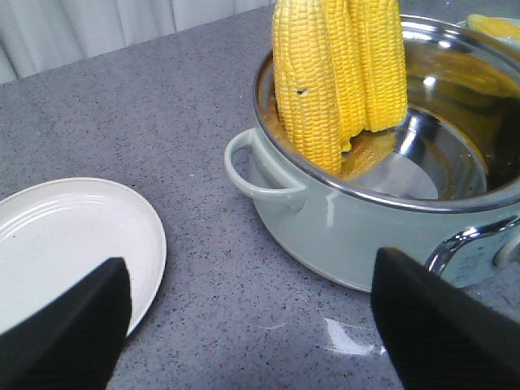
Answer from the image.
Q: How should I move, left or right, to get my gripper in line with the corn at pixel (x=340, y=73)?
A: right
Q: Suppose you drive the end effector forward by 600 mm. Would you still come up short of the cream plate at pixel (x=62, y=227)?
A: No
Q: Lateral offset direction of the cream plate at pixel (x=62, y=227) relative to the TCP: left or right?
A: left
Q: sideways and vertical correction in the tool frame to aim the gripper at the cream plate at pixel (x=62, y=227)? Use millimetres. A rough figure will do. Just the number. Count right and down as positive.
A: (-178, 120)
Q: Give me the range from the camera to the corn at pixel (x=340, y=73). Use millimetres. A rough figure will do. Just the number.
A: 343
